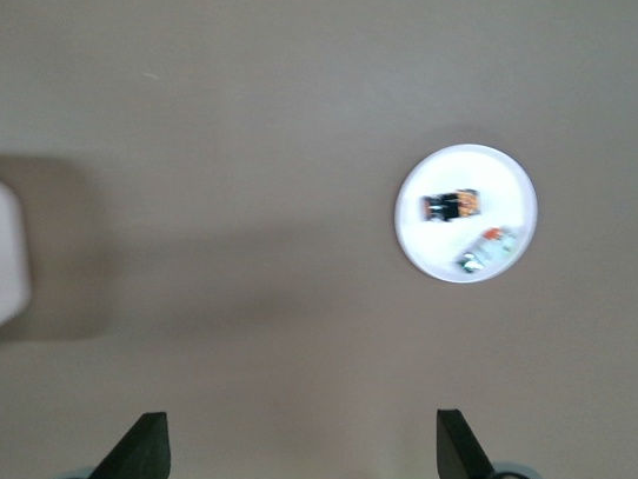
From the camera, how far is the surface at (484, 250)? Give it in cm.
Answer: around 60 cm
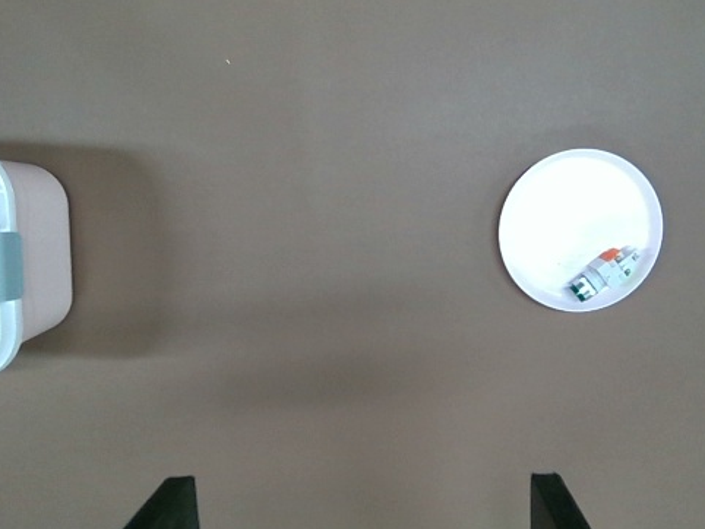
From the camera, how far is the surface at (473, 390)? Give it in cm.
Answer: around 68 cm
